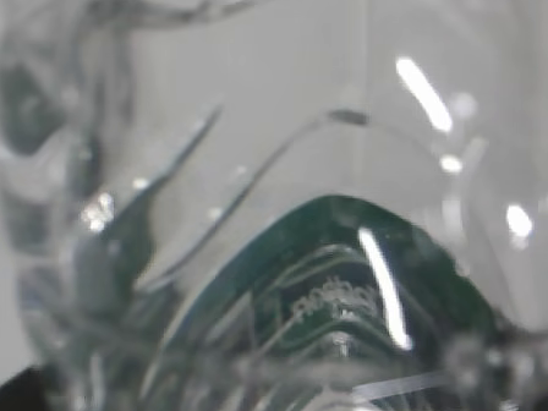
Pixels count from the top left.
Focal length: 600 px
Given 0.2 metres, is the point at (467,350) nearer the camera than that? Reply YES or NO.
YES
Given 0.098 metres, is the point at (5,371) nearer the camera than that? Reply YES or NO.
NO
Given 0.03 metres, is the point at (23,384) nearer the camera than that? Reply YES or NO.
NO
Given 0.1 metres, is the point at (521,390) nearer the camera than that? Reply YES or NO.
YES
Distance, the point at (23,384) to the point at (521,390) in m? Tell me briefly.
~0.063 metres
